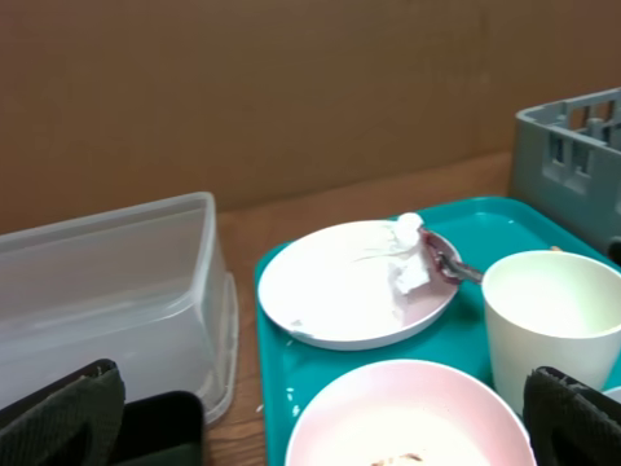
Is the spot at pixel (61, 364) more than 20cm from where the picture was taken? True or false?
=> true
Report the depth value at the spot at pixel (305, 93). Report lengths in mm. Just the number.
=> 569
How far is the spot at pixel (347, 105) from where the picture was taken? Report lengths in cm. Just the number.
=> 58.1
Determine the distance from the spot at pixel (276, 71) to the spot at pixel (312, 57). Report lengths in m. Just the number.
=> 0.051
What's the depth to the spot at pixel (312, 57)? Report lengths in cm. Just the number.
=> 54.8
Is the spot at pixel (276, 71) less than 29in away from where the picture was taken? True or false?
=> true
